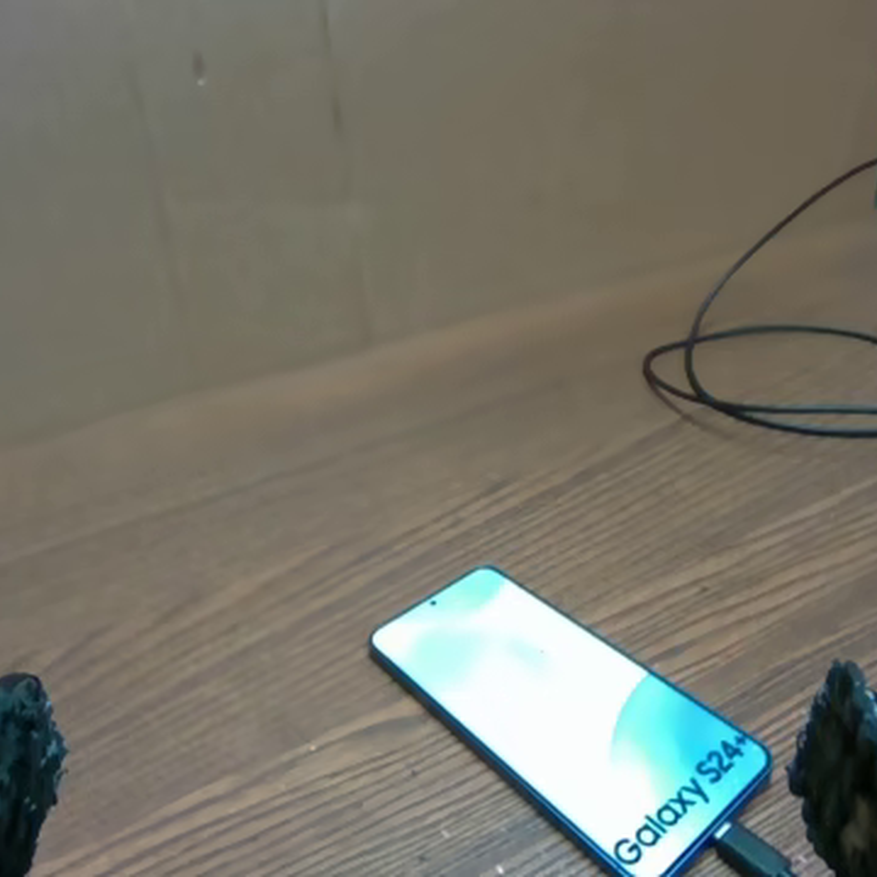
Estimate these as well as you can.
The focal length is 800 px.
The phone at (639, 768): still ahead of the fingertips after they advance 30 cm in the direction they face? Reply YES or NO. NO.
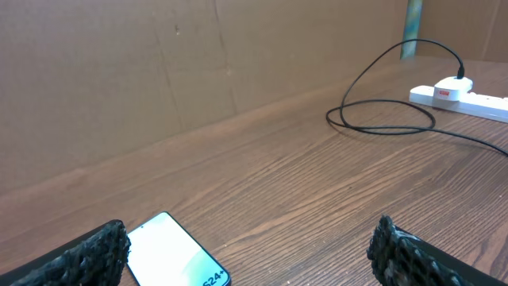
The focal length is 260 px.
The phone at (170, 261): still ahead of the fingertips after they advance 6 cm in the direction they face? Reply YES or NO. YES.
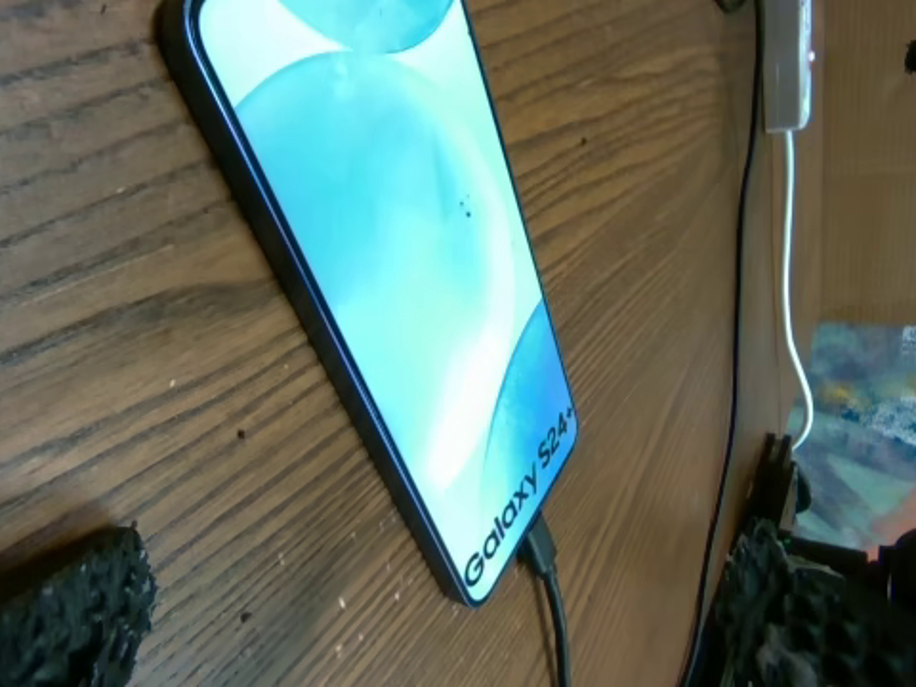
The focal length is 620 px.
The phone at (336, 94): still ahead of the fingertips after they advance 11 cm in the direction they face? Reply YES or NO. NO.
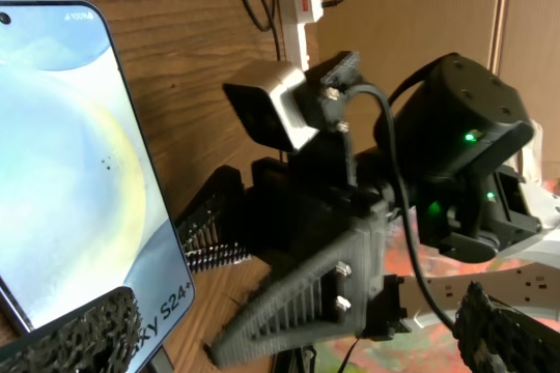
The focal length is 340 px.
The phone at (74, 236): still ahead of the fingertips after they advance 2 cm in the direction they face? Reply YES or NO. YES.
